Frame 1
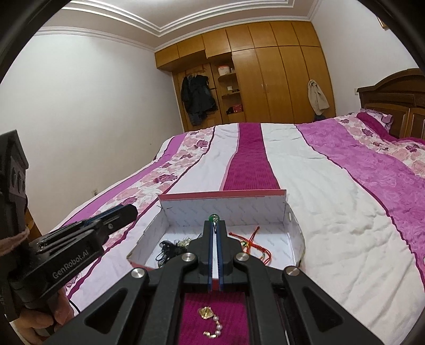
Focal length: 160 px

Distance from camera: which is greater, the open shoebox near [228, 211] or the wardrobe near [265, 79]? the wardrobe
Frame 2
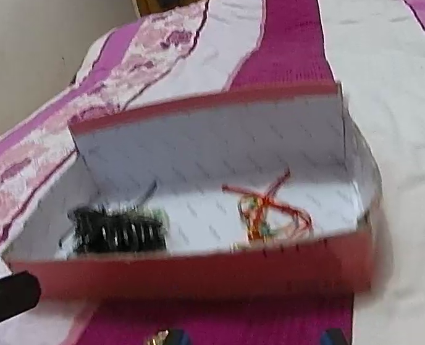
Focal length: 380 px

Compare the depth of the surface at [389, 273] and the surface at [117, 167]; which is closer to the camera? the surface at [389, 273]
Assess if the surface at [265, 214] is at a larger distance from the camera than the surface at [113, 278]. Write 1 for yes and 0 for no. 1
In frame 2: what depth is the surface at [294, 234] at 26.2 cm
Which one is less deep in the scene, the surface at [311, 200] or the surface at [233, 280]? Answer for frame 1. the surface at [233, 280]
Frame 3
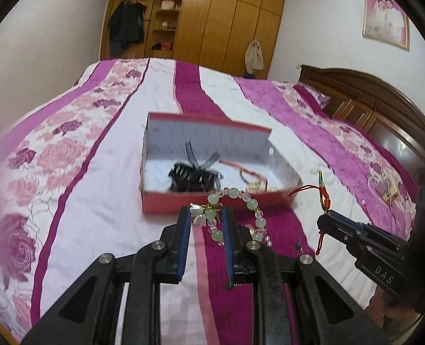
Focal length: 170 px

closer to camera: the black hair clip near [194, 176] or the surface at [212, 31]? the black hair clip near [194, 176]
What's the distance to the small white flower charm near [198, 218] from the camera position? 12.0 cm
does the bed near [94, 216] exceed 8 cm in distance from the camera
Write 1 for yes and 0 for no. 1
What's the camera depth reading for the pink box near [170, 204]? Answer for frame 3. 21.3 cm
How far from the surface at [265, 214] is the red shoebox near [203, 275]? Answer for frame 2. 9.4 cm
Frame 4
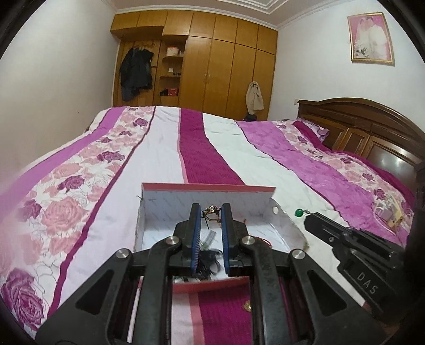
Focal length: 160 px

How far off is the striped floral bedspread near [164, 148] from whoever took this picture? 68.4 cm
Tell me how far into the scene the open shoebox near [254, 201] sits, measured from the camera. 33.4 cm
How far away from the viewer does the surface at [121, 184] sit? 38.4 cm
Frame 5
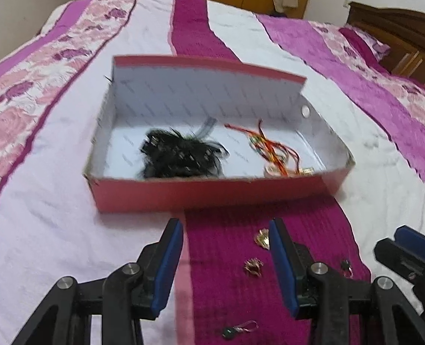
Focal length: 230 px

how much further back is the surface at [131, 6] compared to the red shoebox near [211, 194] 65.3 cm
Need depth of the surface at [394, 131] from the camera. 43.3 cm
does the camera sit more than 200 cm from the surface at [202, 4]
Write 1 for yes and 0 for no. 0
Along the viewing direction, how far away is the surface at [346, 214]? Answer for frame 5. 22.5 cm
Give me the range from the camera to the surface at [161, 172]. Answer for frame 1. 81.3 cm
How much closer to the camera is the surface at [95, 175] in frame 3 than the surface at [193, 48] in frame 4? 179.9 cm
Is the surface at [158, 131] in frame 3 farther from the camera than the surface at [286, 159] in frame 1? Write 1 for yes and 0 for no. 0
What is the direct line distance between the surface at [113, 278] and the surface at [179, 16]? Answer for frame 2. 122.4 cm
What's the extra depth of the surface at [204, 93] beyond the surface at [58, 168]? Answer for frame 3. 65.0 cm
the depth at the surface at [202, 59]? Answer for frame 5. 25.5 cm
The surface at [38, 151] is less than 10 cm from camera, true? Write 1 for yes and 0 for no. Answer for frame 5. 0
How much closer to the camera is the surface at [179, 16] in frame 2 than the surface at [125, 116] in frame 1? 54.3 cm
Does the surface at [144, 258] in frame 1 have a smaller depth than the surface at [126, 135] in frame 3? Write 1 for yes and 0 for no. 1
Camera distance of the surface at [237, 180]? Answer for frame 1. 54.7 cm
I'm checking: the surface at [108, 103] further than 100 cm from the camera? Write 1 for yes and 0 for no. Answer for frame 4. 1
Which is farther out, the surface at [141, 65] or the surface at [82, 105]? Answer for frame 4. the surface at [141, 65]
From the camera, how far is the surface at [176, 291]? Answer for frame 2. 23.0 cm
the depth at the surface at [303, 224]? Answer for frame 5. 20.8 cm
